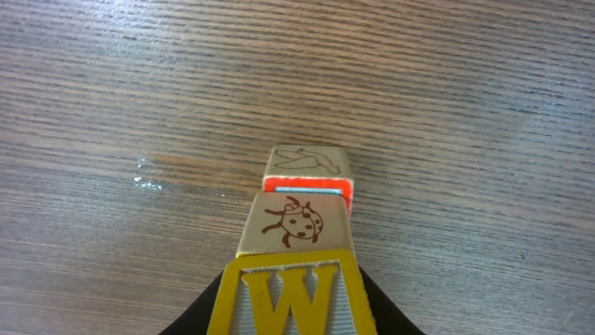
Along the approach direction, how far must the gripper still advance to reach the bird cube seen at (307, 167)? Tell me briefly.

About 2.2 centimetres.

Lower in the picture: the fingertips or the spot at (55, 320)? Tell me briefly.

The spot at (55, 320) is lower in the picture.

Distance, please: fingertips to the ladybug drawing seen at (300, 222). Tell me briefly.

2.2 centimetres from the fingertips.

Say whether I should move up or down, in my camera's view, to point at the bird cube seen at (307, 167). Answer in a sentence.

Go up.

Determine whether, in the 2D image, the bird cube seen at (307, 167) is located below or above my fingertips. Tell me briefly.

In the 2D image, the bird cube seen at (307, 167) is above the fingertips.

